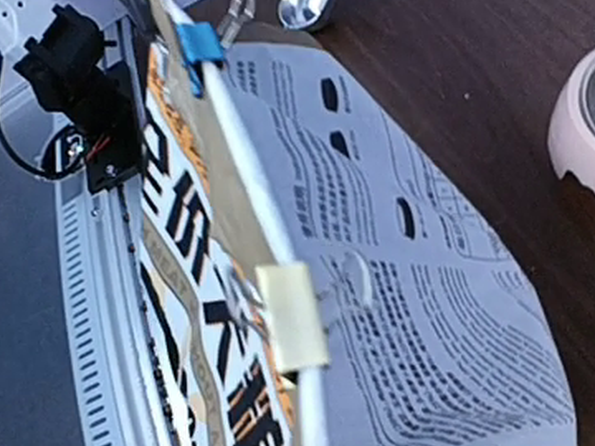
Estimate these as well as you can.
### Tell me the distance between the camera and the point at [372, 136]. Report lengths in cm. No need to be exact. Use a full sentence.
The range from the camera to the point at [372, 136] is 27 centimetres.

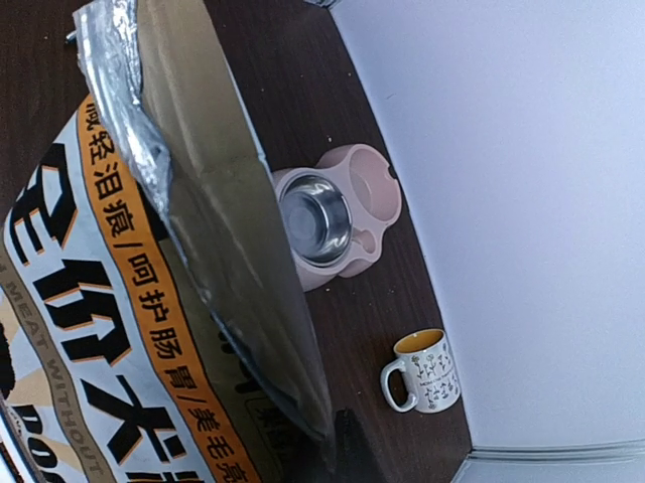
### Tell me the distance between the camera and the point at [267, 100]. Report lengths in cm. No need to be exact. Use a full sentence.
The range from the camera to the point at [267, 100] is 48 centimetres.

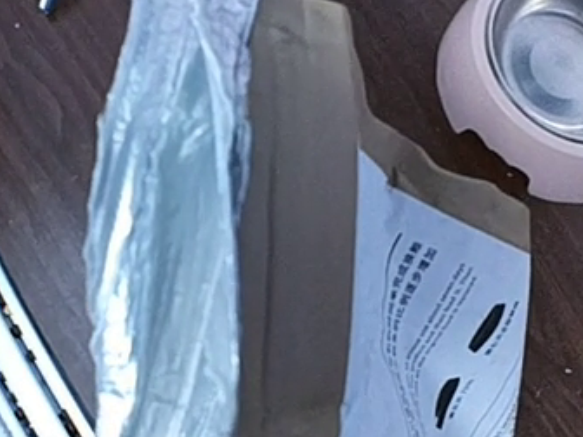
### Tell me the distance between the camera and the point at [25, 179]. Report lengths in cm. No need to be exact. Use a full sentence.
The range from the camera to the point at [25, 179] is 39 centimetres.

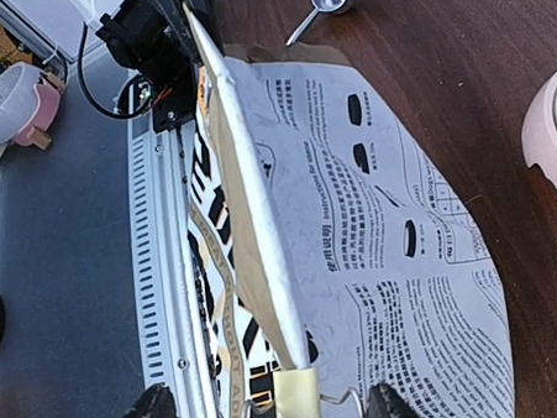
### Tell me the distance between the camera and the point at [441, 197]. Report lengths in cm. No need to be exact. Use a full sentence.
The range from the camera to the point at [441, 197] is 24 centimetres.

